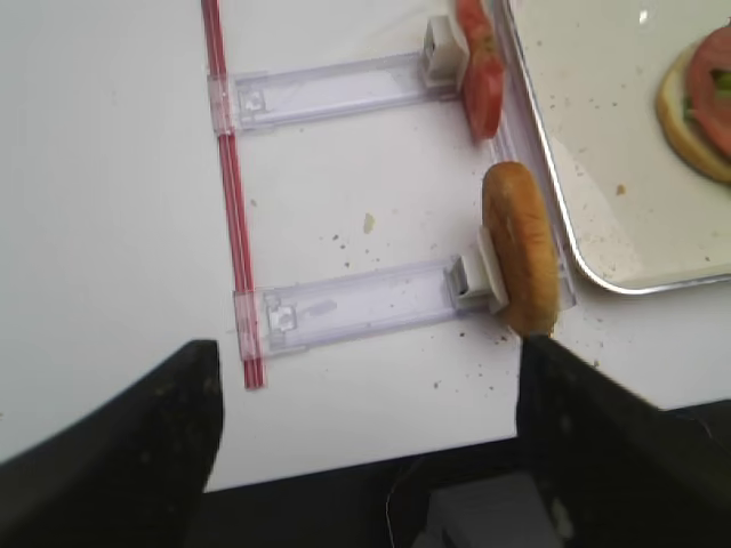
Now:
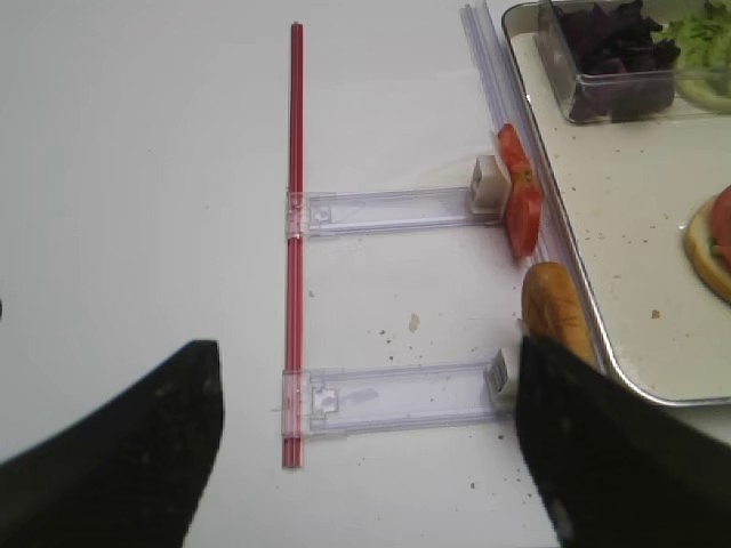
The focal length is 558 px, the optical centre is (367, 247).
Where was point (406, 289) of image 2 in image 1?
[357, 185]
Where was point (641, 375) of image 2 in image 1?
[603, 257]
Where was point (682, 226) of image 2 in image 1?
[655, 82]
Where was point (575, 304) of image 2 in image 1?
[540, 217]
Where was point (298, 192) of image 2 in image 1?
[221, 74]
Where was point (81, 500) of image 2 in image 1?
on the gripper
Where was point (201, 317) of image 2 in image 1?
[133, 239]
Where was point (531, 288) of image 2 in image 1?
[493, 191]
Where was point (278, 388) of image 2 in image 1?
[230, 309]
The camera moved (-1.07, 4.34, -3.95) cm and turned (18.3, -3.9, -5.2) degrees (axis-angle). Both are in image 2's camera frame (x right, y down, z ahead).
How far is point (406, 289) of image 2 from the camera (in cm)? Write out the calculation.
In image 1: (357, 185)
Lens distortion: small
Corrected for the turn = (357, 185) rotated by (-18.3, 3.9, 5.2) degrees = (393, 366)
Parallax in y = 366 - 289 = 77 px
Pixels from centre = 366 - 247 = 119 px
Depth = (focal length · move down - pixels from centre · move ahead) / parallax = (558 · 4.34 - 119 · (-3.95)) / 77 = (2421.72 - (-470.05)) / 77 = 2891.77 / 77 = 37.6 cm
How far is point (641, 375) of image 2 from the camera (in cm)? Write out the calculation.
In image 1: (603, 257)
Lens distortion: small
Corrected for the turn = (603, 257) rotated by (-18.3, 3.9, 5.2) degrees = (657, 472)
Parallax in y = 472 - 375 = 97 px
Pixels from centre = 472 - 247 = 225 px
Depth = (focal length · move down - pixels from centre · move ahead) / parallax = (558 · 4.34 - 225 · (-3.95)) / 97 = (2421.72 - (-888.75)) / 97 = 3310.47 / 97 = 34.1 cm
